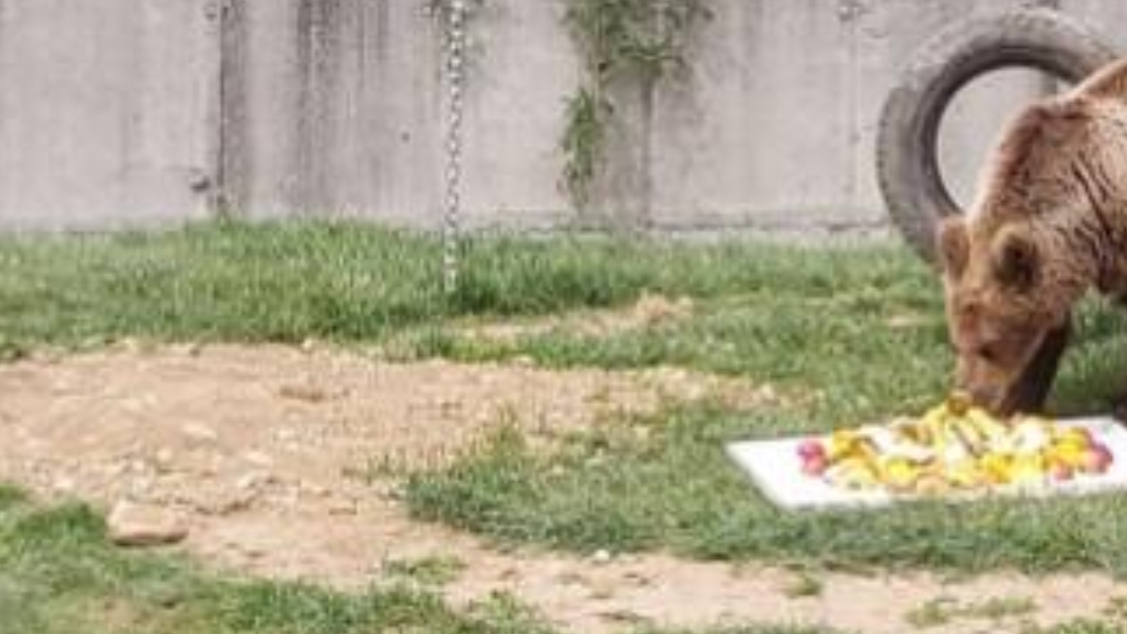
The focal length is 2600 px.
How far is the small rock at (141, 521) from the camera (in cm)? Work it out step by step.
Edge pixels: (104, 520), (188, 528)
Actual span ≈ 21.8 cm
Span in the image = √((188 - 104)² + (528 - 520)²) = 84 px
Depth = focal length × actual span / span in the image = 2600 × 21.8 / 84 = 674.8 cm
